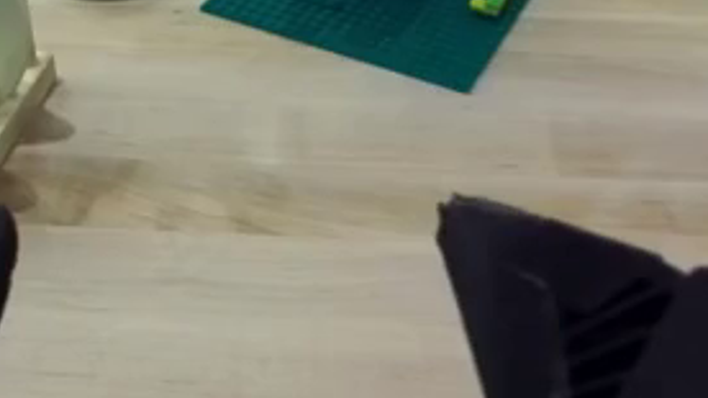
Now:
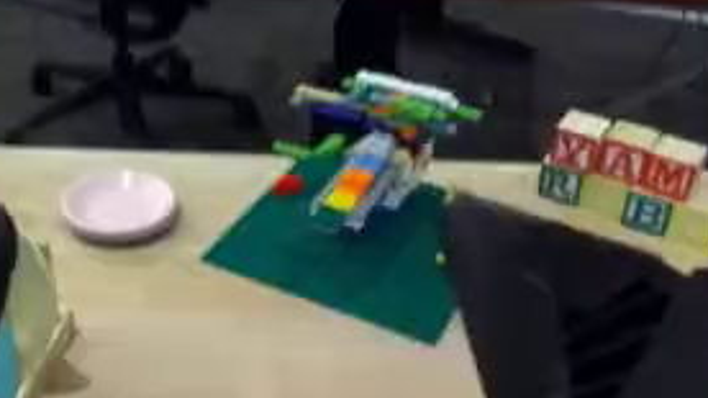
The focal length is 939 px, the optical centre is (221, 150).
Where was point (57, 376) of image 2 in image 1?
[36, 125]
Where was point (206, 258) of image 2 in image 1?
[205, 8]
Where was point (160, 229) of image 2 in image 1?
out of view
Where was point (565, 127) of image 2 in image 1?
out of view
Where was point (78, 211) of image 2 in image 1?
out of view
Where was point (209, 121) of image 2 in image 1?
out of view
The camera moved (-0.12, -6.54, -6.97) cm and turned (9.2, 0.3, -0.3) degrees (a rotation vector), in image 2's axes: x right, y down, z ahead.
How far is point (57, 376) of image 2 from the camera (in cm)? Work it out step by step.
Match in image 1: (36, 125)
Lens distortion: small
With the camera's turn undone = (36, 125) rotated by (-9.2, -0.3, 0.3) degrees = (29, 276)
Parallax in y = 276 - 376 = -100 px
Pixels from centre = 276 - 150 = 126 px
Depth = (focal length * move down - pixels from centre * move ahead) / parallax = (939 * (-6.54) - 126 * (-6.97)) / (-100) = (-6141.06 - (-878.22)) / (-100) = -5262.84 / (-100) = 52.6 cm
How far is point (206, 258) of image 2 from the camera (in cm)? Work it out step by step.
Match in image 1: (205, 8)
Lens distortion: small
With the camera's turn undone = (205, 8) rotated by (-9.2, -0.3, 0.3) degrees = (201, 160)
Parallax in y = 160 - 258 = -98 px
Pixels from centre = 160 - 150 = 10 px
Depth = (focal length * move down - pixels from centre * move ahead) / parallax = (939 * (-6.54) - 10 * (-6.97)) / (-98) = (-6141.06 - (-69.7)) / (-98) = -6071.36 / (-98) = 62.0 cm
